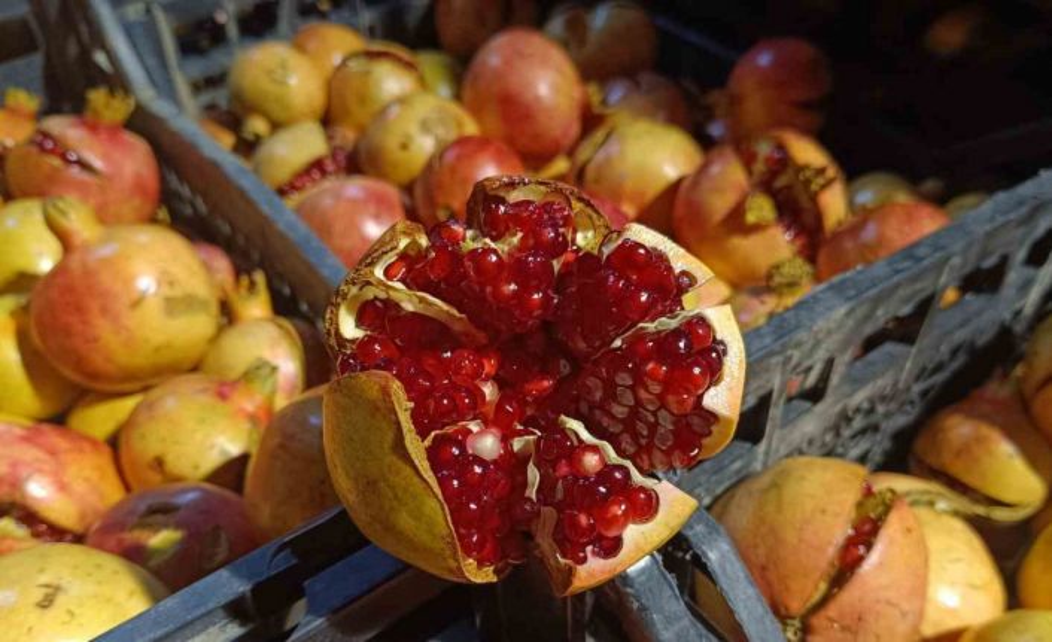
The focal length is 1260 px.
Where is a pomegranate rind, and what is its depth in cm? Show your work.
Position in the image: (391, 477)
Edges: (338, 379), (450, 580)
Apparent span = √((450 − 338)² + (580 − 379)²) = 230 px
True span ≈ 5.2 cm
Depth = focal length × true span ÷ apparent span = 1260 × 5.2 ÷ 230 = 28.5 cm
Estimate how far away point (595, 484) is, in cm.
29.3
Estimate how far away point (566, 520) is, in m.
0.292
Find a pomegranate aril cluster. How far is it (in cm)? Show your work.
Position in the image: (653, 395)
Edges: (604, 440), (713, 337)
Apparent span = √((713 − 604)² + (440 − 337)²) = 150 px
True span ≈ 3.7 cm
Depth = focal length × true span ÷ apparent span = 1260 × 3.7 ÷ 150 = 31.1 cm
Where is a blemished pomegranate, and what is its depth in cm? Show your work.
Position in the image: (525, 386)
Edges: (325, 446), (733, 323)
Apparent span = √((733 − 325)² + (446 − 323)²) = 426 px
True span ≈ 10.6 cm
Depth = focal length × true span ÷ apparent span = 1260 × 10.6 ÷ 426 = 31.4 cm
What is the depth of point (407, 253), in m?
0.326
